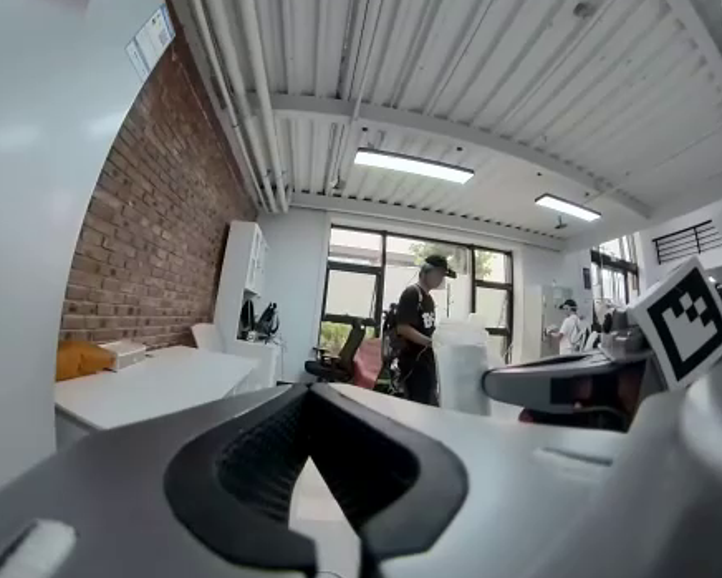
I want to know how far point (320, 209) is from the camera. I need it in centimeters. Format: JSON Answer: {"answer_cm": 368.5}
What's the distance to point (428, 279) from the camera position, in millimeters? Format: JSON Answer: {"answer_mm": 1757}
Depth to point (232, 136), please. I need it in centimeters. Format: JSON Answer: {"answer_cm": 182.8}
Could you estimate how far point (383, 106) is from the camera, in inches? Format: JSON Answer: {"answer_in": 73.6}
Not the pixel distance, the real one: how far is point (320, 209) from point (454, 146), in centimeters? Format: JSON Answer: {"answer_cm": 209.5}
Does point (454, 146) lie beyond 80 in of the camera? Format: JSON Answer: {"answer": true}
